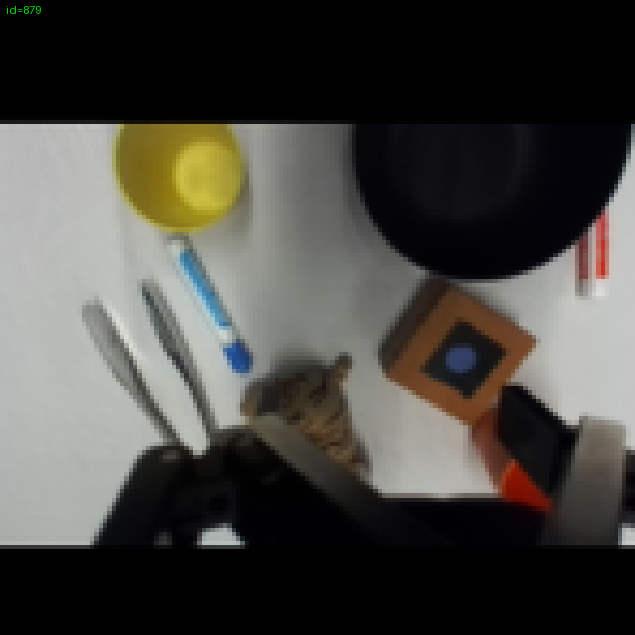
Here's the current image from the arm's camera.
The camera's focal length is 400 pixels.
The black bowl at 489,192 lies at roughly 12.9 inches from the camera.
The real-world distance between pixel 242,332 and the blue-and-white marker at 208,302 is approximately 1.6 inches.
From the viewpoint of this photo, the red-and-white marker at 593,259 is 12.9 inches away.
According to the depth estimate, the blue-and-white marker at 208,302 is 13.0 inches from the camera.
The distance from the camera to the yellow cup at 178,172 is 12.5 inches.
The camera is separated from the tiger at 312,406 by 12.5 inches.
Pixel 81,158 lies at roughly 12.5 inches from the camera.
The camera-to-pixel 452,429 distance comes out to 14.8 inches.
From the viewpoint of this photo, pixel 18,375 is 14.0 inches away.
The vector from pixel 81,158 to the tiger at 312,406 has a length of 10.4 inches.
